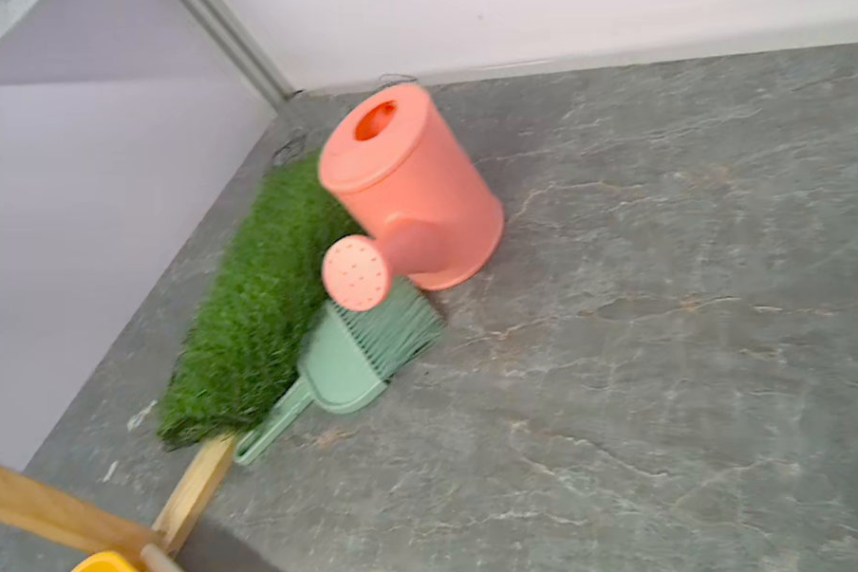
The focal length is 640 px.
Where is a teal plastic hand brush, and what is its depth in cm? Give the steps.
Pixel: (363, 345)
Opposite edges: (236, 461), (415, 288)
Span in the image = √((415 - 236)² + (461 - 288)²) = 249 px
Physical span ≈ 20.1 cm
Distance = focal length · physical span / span in the image = 640 · 20.1 / 249 = 51.7 cm
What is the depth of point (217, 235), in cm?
76.4
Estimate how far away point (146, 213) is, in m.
0.813
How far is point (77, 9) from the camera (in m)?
0.739
